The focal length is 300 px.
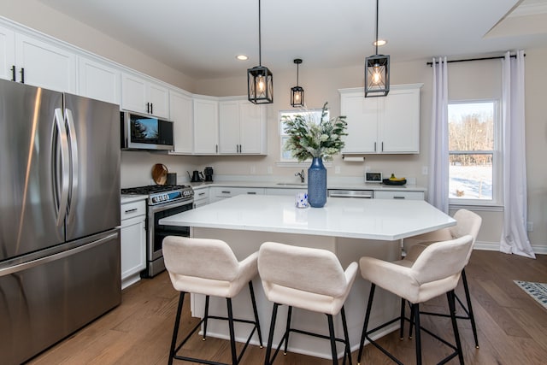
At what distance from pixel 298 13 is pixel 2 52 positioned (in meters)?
2.40

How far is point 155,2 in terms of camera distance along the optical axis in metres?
2.68

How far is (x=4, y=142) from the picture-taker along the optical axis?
1.68 metres

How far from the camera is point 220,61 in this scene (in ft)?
14.0

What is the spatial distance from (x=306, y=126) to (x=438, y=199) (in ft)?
9.19

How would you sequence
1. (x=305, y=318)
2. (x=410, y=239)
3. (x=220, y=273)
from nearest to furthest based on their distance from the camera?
(x=220, y=273), (x=305, y=318), (x=410, y=239)

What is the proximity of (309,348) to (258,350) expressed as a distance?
1.12 feet

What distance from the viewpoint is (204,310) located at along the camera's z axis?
2.11m

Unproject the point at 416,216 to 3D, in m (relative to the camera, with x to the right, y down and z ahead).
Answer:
(0.93, 0.22, 1.92)

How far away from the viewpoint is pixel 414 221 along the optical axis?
176cm

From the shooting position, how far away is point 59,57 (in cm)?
246

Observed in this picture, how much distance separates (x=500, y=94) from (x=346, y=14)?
2.65m

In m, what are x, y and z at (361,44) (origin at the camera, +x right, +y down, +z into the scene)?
(1.07, -1.69, 3.61)

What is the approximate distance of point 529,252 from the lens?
149 inches

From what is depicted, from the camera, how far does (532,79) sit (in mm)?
3869

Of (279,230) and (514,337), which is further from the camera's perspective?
(514,337)

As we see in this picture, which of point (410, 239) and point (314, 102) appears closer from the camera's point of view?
point (410, 239)

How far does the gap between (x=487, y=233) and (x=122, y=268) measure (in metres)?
4.60

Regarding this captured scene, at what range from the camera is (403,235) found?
150 cm

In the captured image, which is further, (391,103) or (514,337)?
(391,103)

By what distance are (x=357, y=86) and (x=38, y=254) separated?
4.24m

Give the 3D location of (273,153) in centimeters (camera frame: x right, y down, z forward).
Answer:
(-1, -48, 487)

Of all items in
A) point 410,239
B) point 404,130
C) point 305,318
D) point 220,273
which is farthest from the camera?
point 404,130
